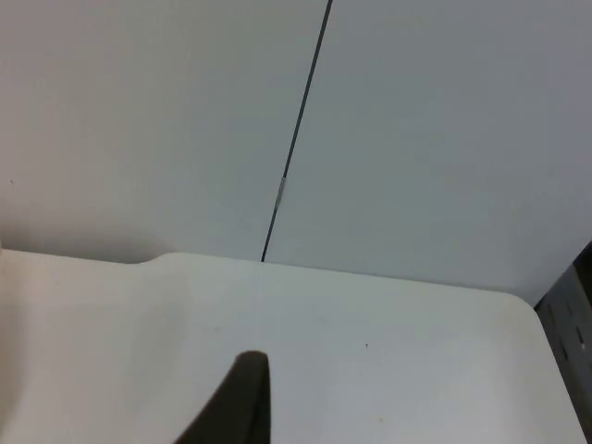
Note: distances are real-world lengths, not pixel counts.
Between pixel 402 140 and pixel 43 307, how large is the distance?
1.395 ft

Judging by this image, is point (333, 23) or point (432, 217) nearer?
point (333, 23)

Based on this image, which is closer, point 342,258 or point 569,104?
point 569,104

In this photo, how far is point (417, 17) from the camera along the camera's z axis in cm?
48.4

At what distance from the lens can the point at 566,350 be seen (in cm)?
118.9

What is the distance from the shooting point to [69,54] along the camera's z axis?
505 millimetres

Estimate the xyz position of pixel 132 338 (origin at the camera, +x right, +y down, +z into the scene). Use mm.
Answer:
(-176, 108, 614)

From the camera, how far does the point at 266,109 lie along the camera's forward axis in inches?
21.73

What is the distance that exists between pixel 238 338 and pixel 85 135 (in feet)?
0.889

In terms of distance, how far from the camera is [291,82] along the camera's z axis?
1.736 ft

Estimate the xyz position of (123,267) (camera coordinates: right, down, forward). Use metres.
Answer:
(-0.206, 0.036, 0.680)

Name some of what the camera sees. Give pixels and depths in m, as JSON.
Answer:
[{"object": "grey partition wall", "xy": [436, 140], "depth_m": 0.585}]

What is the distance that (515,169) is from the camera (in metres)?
0.621

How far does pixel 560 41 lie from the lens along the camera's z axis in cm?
50.5

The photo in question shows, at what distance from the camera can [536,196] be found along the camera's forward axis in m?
0.654

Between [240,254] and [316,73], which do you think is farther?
[240,254]

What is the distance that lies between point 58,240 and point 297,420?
36.0cm

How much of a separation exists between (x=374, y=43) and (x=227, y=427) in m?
0.472
